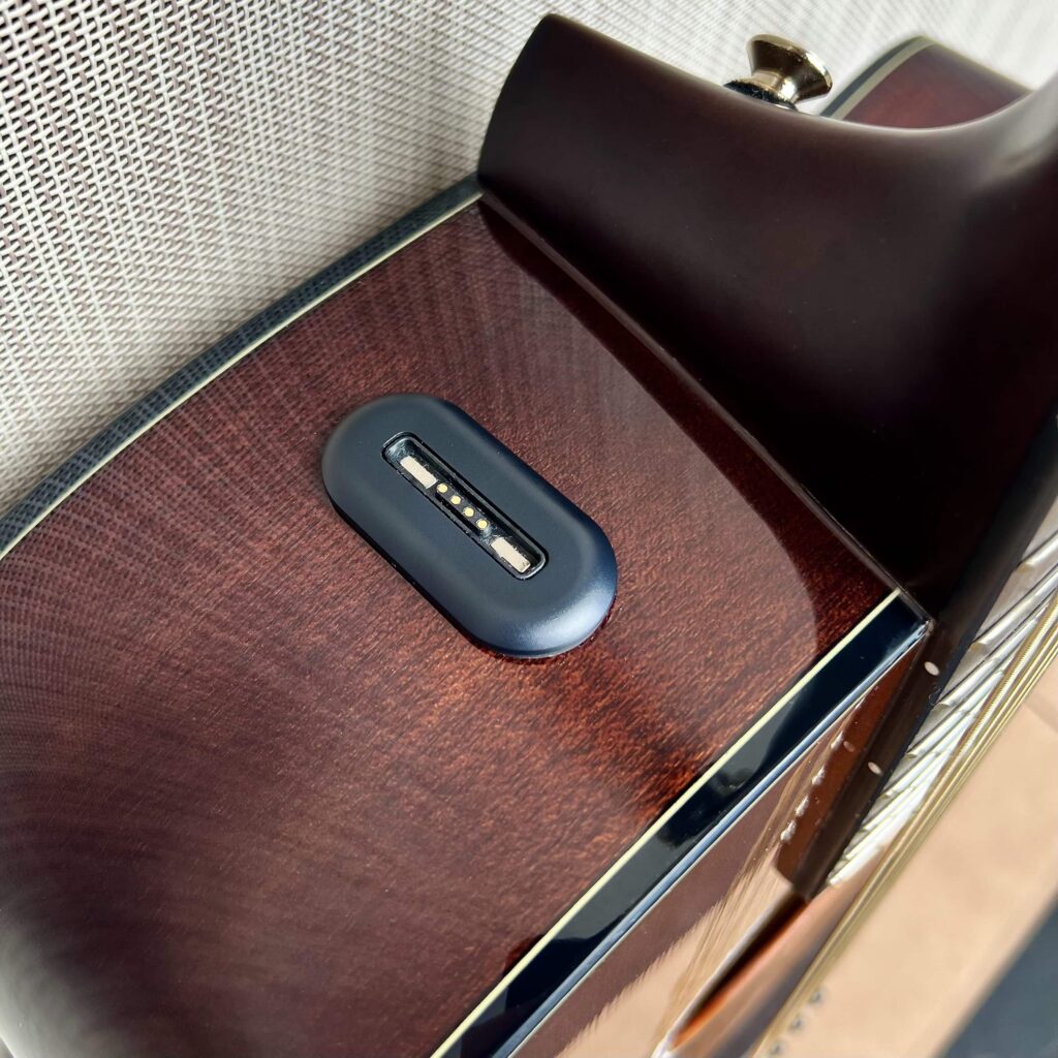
* **depth reading for the black plastic oval module located at (471, 525):** 25.9 cm.
* **length (the black plastic oval module located at (471, 525)):** 4.9 cm.
* **the black plastic oval module located at (471, 525) breadth:** 2.5 cm.
